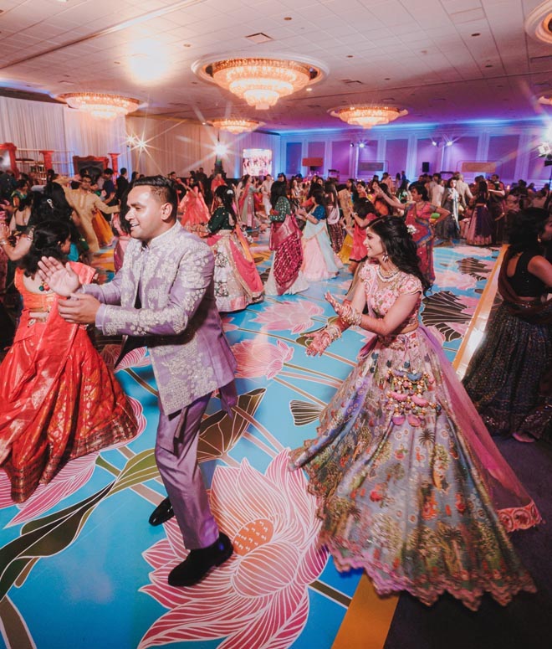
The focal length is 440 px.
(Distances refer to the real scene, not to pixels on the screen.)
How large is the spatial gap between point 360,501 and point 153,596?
0.86 meters

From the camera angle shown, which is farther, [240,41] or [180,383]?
[240,41]

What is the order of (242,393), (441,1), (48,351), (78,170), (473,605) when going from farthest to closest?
(78,170) > (441,1) > (242,393) > (48,351) > (473,605)

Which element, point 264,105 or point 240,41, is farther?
point 264,105

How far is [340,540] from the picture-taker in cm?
177

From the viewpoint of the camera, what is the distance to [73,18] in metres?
5.46

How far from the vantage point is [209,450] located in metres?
2.50

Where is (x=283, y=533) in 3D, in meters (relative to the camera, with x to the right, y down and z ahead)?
(0.03, 0.91, 1.93)

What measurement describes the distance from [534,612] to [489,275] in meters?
6.24

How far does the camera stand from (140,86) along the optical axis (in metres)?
9.81

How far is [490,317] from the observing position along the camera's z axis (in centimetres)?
498

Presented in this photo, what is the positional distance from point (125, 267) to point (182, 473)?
783mm

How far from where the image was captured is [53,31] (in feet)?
19.8

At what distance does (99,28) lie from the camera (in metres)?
5.86

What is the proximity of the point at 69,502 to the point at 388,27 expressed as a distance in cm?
629

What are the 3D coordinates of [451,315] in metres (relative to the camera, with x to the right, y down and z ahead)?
(1.98, -0.10, 5.00)

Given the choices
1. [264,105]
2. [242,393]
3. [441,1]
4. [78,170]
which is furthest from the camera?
[78,170]

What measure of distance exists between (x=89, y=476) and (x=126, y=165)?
53.3 feet

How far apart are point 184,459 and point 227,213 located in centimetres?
374

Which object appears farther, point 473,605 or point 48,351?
point 48,351

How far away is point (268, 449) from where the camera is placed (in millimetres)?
2514

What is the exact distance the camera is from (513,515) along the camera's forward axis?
1.92 meters

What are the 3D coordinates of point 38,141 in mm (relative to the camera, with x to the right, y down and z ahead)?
(-6999, -5363, 13023)
